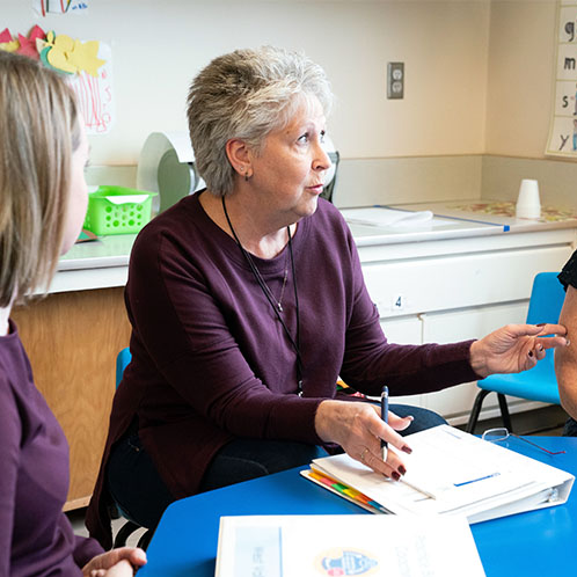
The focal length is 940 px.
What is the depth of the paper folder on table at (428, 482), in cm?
124.1
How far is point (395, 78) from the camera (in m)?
3.561
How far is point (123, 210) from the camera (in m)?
2.652
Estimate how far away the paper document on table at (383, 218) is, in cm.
311.7
